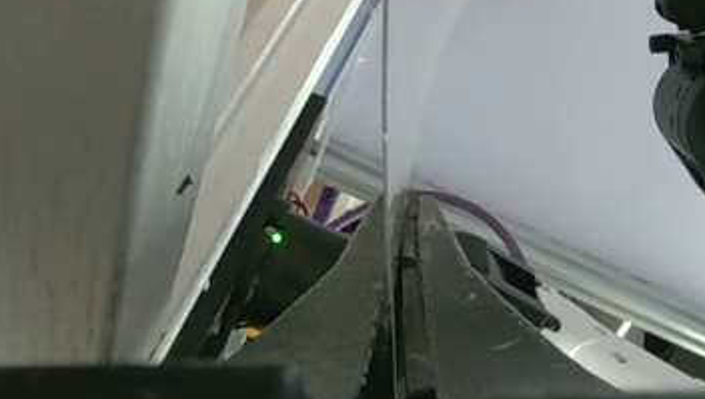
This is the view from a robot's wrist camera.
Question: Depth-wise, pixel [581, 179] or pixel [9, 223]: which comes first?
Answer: Pixel [9, 223].

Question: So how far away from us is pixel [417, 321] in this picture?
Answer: 9.3 cm.

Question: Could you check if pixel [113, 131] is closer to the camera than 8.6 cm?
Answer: Yes.

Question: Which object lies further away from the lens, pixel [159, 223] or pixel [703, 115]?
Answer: Pixel [703, 115].

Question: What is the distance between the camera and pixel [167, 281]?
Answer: 9.4 cm.

